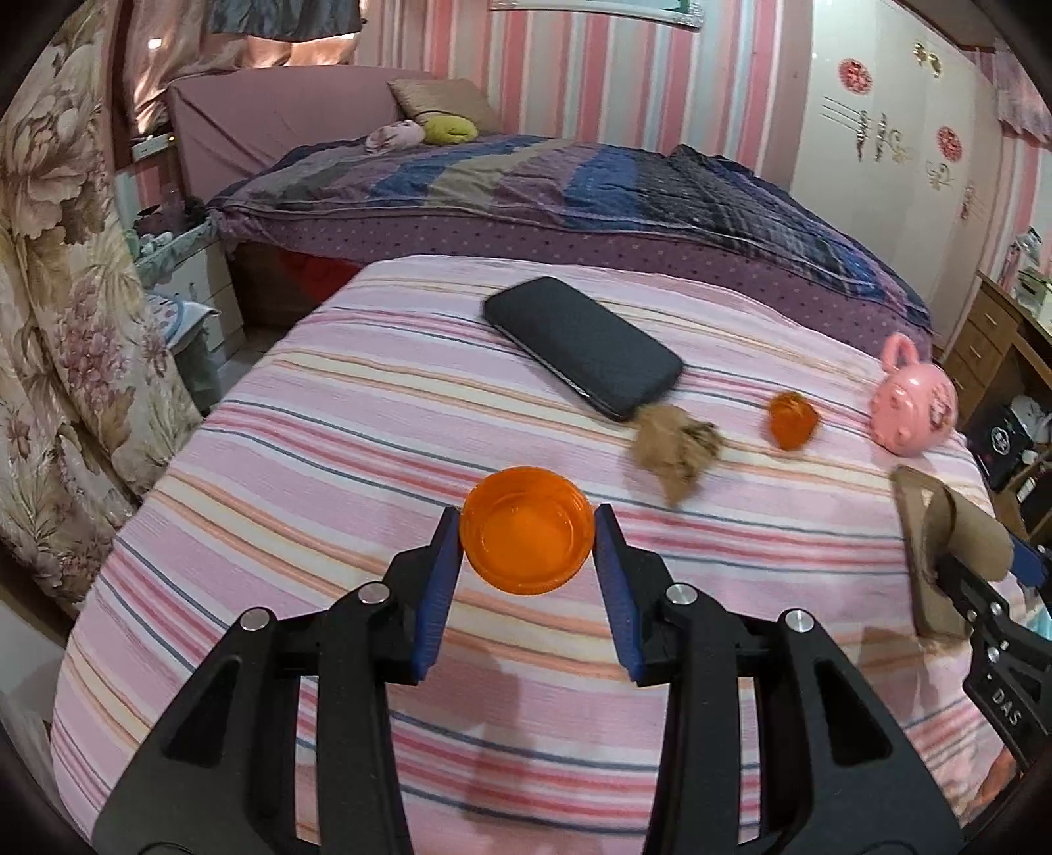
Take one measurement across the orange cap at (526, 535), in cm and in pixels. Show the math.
True span ≈ 3.9 cm
Edges: (526, 466), (526, 596)
Span in pixels = 596 - 466 = 130 px
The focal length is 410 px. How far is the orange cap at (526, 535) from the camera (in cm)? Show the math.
Depth = focal length * true span / span in pixels = 410 * 3.9 / 130 = 12.3 cm
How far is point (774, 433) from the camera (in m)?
0.237
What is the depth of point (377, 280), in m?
0.372
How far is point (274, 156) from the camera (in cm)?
109.7
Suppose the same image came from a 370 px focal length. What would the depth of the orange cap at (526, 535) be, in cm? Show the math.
Depth = focal length * true span / span in pixels = 370 * 3.9 / 130 = 11.1 cm
